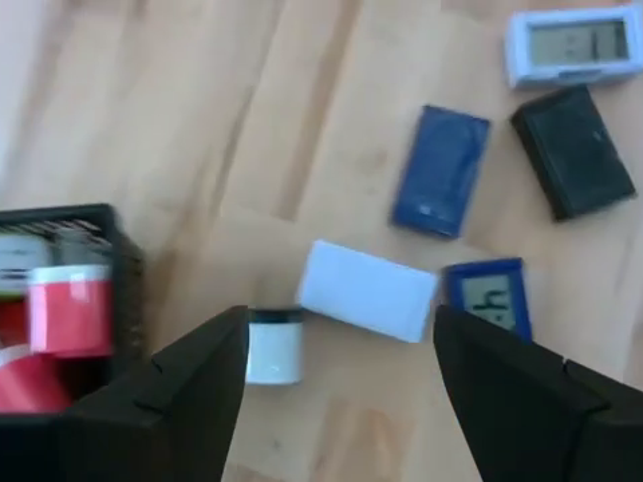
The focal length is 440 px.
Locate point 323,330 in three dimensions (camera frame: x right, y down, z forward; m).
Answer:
(0.001, 0.046, 0.224)

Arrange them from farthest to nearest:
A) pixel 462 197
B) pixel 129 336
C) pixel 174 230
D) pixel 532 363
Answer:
pixel 174 230
pixel 462 197
pixel 129 336
pixel 532 363

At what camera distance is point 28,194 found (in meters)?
0.240

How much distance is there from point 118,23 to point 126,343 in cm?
18.8

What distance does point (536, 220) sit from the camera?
22.5 centimetres

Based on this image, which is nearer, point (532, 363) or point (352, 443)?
point (532, 363)

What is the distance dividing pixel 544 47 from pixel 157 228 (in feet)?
0.729

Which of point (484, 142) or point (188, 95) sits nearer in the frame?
point (484, 142)

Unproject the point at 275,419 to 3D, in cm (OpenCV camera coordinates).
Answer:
(-2.4, 9.1, 22.0)

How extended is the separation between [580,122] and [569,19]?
5.5cm

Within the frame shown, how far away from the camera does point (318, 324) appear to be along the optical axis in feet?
0.735

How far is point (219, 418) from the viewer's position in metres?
0.079

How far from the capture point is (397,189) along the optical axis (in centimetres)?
22.7

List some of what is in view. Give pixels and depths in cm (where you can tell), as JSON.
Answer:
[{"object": "black mesh tray", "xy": [129, 287]}, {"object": "black cap", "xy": [276, 315], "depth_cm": 19.9}, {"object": "white rectangle", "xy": [367, 291], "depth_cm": 20.9}]

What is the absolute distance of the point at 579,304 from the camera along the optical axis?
0.219m

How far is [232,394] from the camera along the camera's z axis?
88mm

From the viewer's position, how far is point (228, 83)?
0.242m

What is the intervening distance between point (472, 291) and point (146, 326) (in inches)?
6.62
